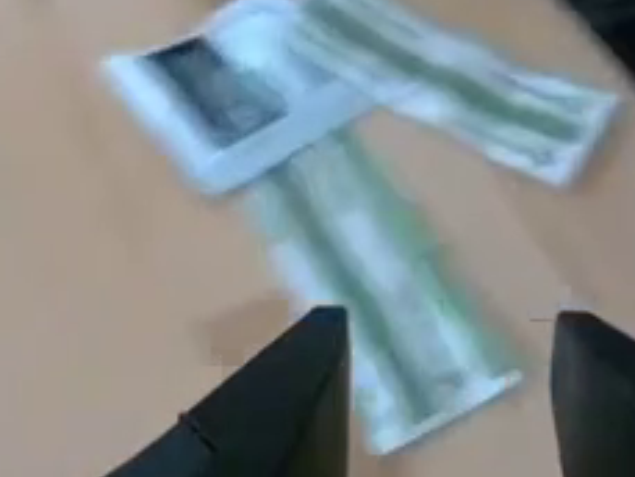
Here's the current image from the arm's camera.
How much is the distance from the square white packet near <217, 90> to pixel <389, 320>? Approx. 7.9 cm.
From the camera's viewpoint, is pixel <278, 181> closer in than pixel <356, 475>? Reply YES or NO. NO.
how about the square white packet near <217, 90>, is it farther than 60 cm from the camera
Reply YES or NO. NO.
